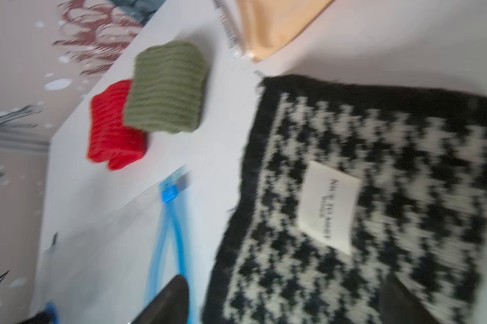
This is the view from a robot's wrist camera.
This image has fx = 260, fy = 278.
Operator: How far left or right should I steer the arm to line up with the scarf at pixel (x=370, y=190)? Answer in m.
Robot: right: 0.055m
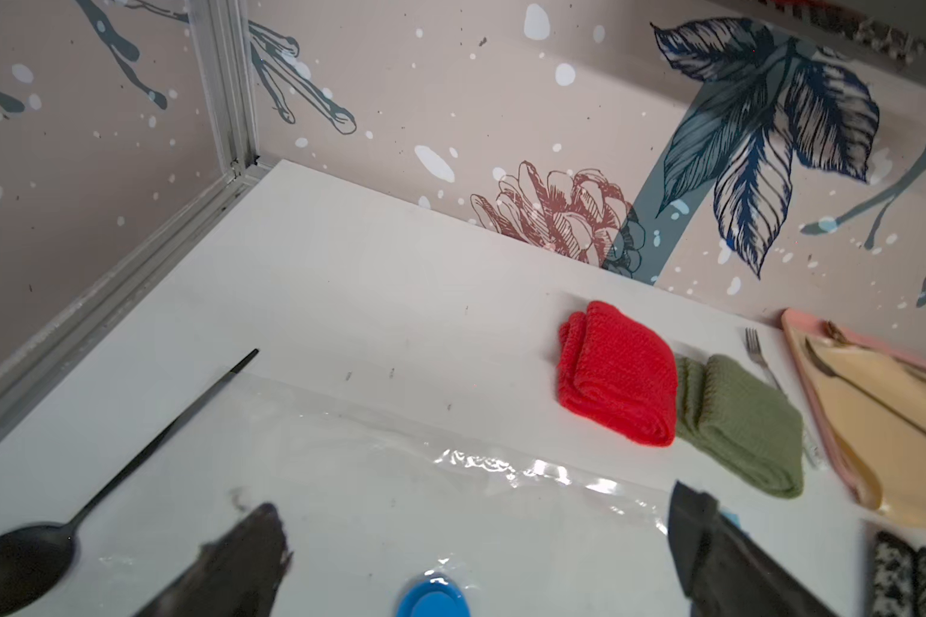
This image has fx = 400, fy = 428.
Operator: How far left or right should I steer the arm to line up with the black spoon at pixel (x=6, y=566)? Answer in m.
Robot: left: 0.277m
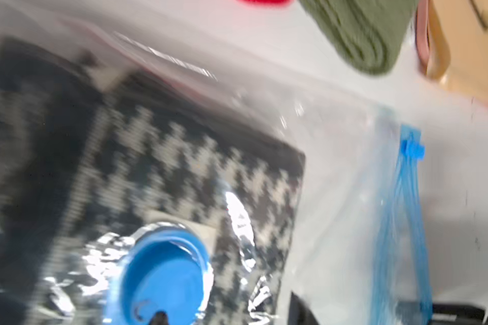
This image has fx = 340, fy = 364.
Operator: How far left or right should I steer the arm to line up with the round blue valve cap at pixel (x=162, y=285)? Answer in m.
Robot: left: 0.032m
